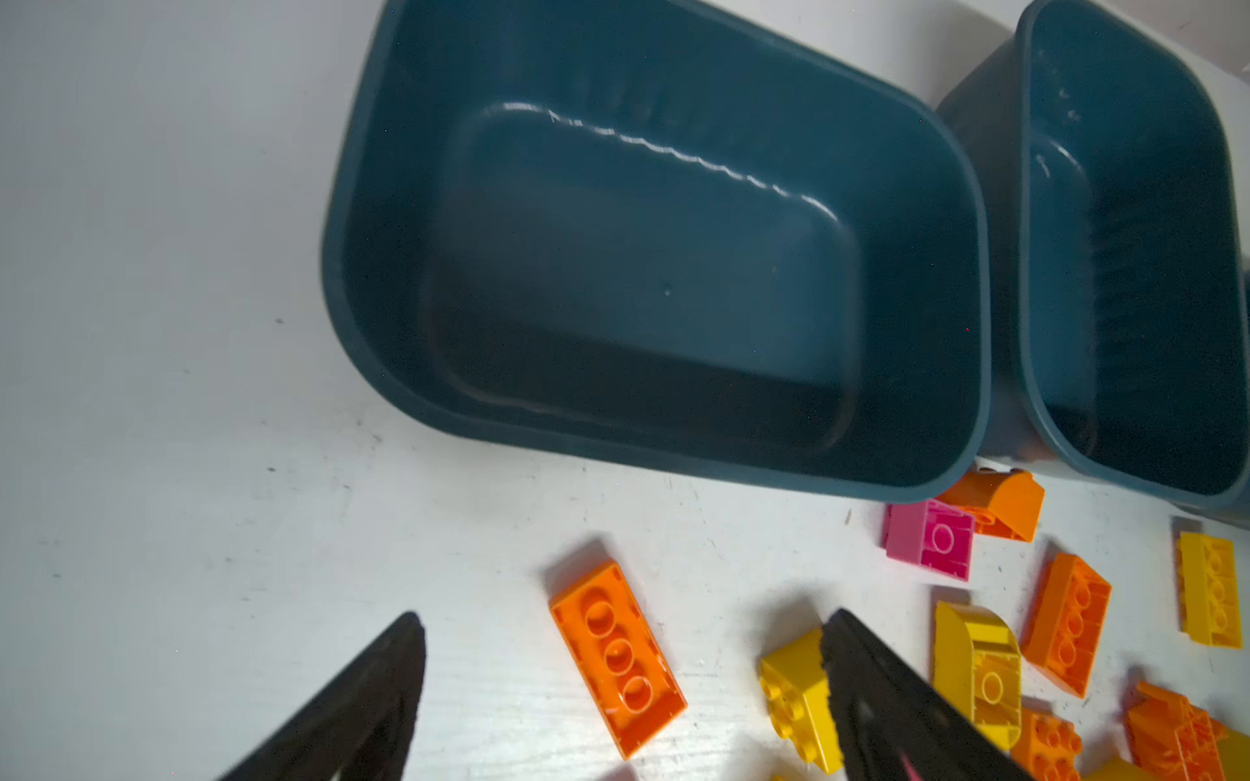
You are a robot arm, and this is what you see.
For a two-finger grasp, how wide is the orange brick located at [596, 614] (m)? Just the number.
0.03
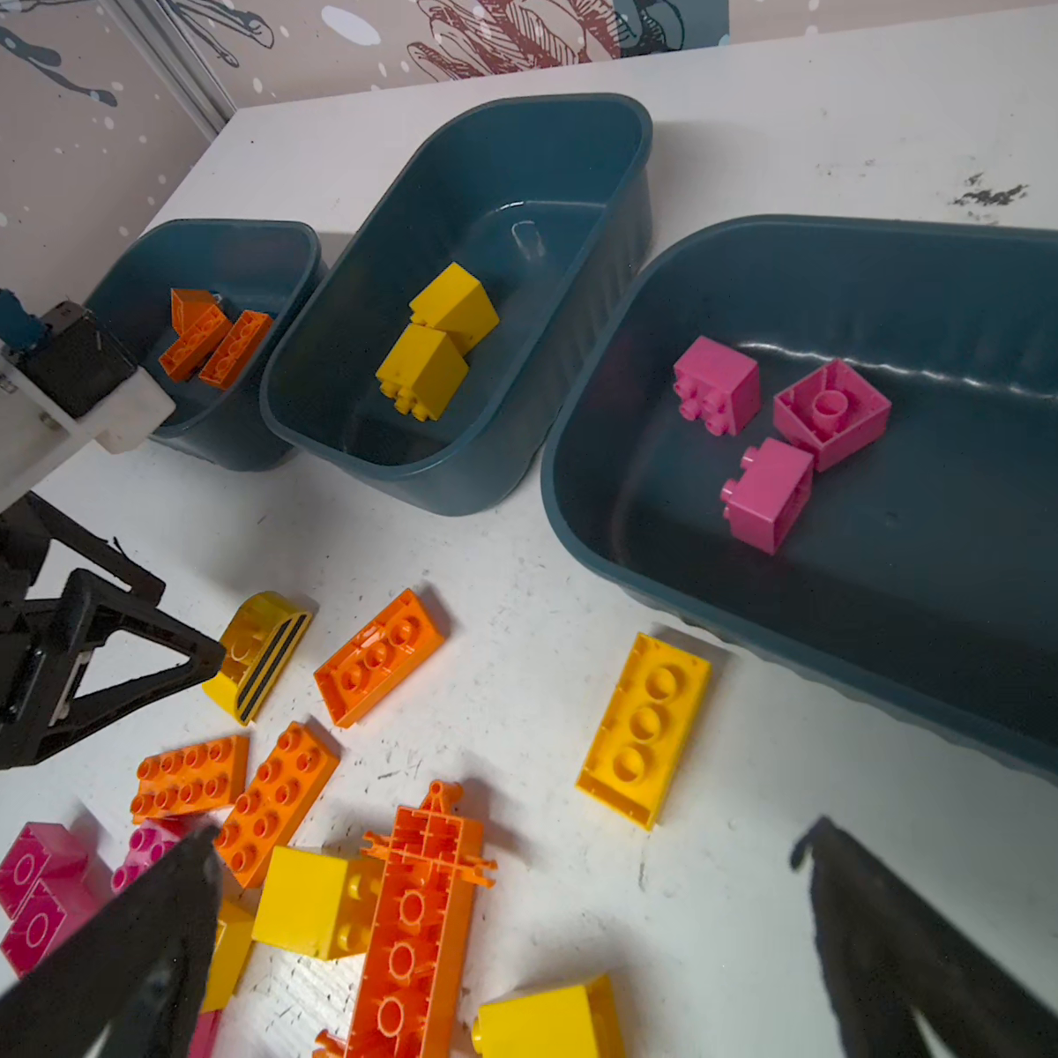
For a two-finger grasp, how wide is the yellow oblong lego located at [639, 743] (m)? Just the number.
0.03
